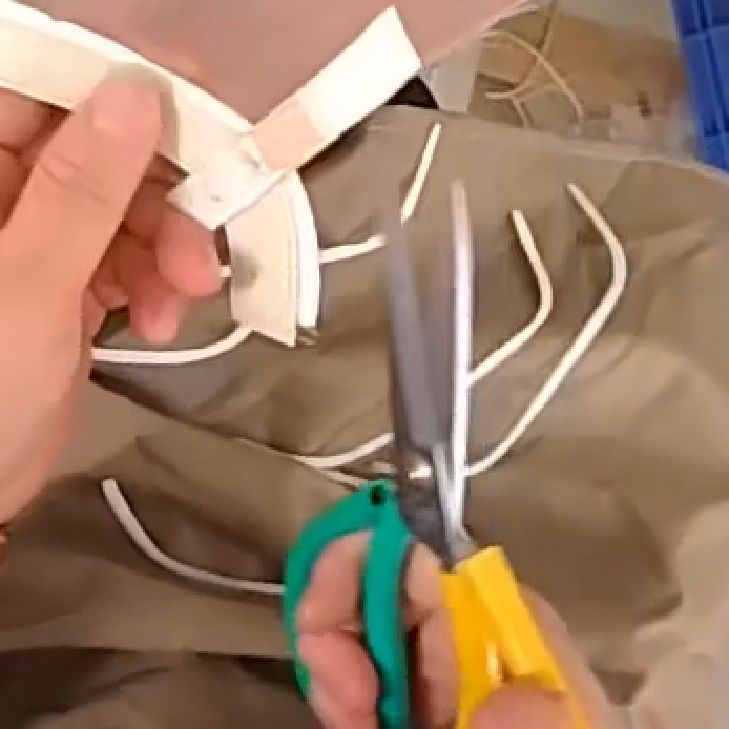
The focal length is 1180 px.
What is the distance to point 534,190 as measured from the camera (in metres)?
0.51

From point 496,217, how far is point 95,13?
8.14 inches

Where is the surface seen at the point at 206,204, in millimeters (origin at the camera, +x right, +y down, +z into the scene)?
(-37, -37, 271)

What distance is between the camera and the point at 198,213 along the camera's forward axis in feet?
0.89

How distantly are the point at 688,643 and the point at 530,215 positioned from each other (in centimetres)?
19.1

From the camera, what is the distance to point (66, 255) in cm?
25.0

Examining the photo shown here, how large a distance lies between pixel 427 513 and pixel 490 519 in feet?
0.71

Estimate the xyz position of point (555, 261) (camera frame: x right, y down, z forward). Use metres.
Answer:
(0.078, -0.043, 0.496)

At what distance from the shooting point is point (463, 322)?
27.1 cm

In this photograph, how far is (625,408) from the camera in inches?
19.65

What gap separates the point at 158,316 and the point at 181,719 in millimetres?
167

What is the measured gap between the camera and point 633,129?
1.15 m

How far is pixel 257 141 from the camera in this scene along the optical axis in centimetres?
25.7

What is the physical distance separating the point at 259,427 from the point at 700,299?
0.661 feet

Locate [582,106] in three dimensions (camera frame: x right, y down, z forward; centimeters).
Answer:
(20.6, -24.7, 113.5)

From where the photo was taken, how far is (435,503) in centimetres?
29.2

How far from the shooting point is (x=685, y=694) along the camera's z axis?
0.53 metres
